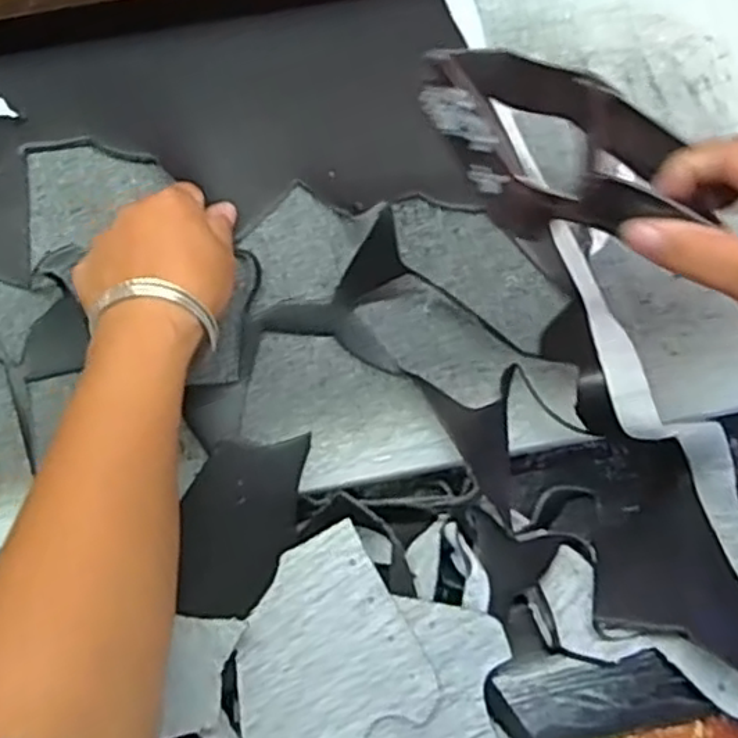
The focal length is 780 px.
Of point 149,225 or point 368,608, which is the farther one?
point 368,608

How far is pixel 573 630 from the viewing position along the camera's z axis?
46.3 cm

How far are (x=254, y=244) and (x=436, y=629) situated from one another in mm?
238

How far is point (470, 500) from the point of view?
0.450m

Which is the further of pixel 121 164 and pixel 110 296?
pixel 121 164

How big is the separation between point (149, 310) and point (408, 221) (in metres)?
0.191

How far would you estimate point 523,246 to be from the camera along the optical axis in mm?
496

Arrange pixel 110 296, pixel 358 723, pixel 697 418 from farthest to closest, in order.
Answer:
1. pixel 697 418
2. pixel 358 723
3. pixel 110 296

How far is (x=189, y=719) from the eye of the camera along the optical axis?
1.352 feet

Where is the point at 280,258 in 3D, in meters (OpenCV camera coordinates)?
(-0.055, -0.069, 0.479)

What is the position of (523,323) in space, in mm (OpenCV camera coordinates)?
(90, -29, 481)

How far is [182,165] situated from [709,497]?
0.377m

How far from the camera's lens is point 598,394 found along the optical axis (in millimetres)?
421

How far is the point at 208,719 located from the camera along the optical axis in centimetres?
41.1

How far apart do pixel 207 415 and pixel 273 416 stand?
0.038m

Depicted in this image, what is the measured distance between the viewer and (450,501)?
17.73 inches

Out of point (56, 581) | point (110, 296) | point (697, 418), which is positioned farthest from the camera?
point (697, 418)

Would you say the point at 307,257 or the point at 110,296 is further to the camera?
the point at 307,257

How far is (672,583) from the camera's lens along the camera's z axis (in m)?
0.476

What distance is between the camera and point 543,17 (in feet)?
1.764

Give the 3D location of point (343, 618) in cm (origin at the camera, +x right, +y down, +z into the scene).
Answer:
(-1.6, 12.8, 43.6)

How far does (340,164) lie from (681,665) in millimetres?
348

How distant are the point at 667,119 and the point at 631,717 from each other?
0.354 meters
